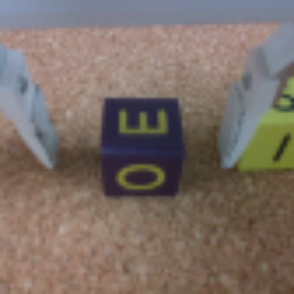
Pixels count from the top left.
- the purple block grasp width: 3.4 cm
